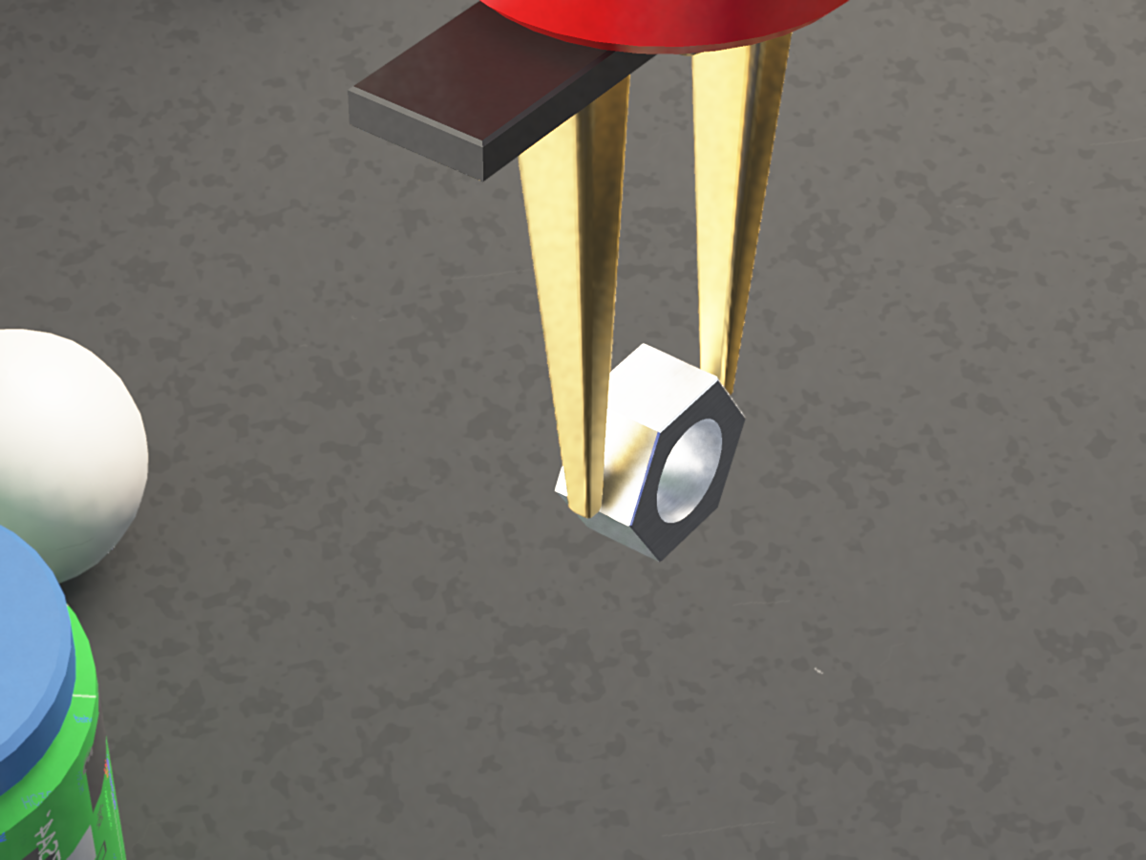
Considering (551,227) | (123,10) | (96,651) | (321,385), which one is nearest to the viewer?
(551,227)

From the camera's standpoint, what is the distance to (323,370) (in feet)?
2.988

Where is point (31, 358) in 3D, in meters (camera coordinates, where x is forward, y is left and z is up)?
(0.824, 0.135, 0.018)

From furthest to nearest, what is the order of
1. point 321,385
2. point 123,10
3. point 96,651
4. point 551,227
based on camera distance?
point 123,10
point 321,385
point 96,651
point 551,227

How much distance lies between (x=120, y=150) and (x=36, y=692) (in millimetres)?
301

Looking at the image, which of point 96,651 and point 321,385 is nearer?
point 96,651

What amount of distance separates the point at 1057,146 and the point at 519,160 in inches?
21.93

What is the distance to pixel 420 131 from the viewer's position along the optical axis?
1.326 feet

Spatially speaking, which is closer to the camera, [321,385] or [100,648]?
[100,648]

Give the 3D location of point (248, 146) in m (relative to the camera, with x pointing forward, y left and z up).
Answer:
(0.967, 0.095, 0.083)

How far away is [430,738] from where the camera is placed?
83.1 centimetres

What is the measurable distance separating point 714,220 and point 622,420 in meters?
0.032

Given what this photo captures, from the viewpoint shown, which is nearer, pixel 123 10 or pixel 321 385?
pixel 321 385

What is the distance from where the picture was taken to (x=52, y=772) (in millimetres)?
706

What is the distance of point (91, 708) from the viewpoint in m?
0.719

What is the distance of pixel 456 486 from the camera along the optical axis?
88.5 centimetres

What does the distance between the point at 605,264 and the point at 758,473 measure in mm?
447

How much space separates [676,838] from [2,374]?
20.2 cm

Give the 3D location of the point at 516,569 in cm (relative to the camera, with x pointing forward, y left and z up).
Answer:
(86.7, 1.5, -3.6)

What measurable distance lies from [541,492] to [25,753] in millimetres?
223

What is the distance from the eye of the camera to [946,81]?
3.244 ft

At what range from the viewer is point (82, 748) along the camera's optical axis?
714 mm

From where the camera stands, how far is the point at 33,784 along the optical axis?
27.68 inches
